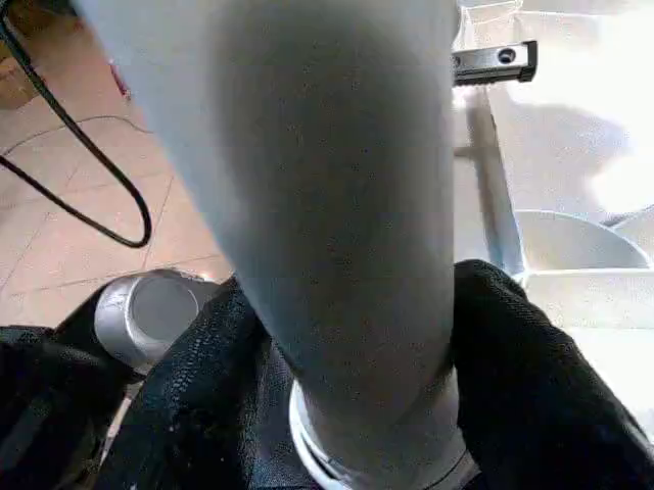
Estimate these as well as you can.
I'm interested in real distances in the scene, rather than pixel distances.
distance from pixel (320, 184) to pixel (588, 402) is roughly 54 mm
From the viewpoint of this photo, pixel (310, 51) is 44 mm away.
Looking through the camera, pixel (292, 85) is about 45 mm away.
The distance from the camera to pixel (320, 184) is 53 mm.
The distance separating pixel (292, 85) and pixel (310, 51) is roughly 4 mm.
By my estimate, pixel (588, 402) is 62 mm from the camera.
